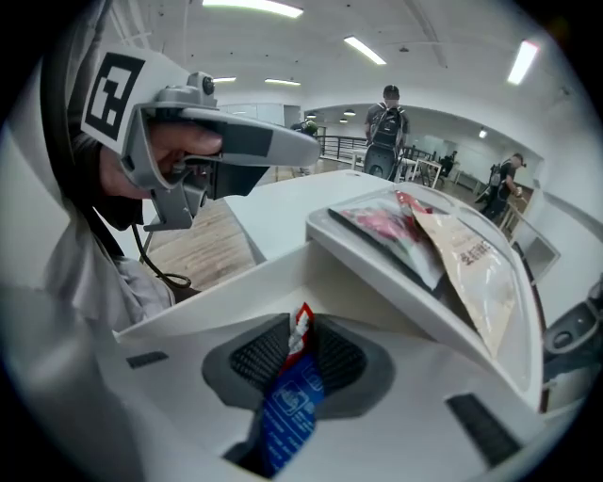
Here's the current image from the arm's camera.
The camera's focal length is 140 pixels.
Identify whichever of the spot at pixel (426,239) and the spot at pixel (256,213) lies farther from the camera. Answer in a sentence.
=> Of the spot at pixel (426,239) and the spot at pixel (256,213), the more distant from the viewpoint is the spot at pixel (256,213).
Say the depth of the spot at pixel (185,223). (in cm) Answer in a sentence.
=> The distance from the camera to the spot at pixel (185,223) is 11.0 cm.
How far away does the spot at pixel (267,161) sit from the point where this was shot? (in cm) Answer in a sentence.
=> Looking through the camera, the spot at pixel (267,161) is about 9.2 cm away.
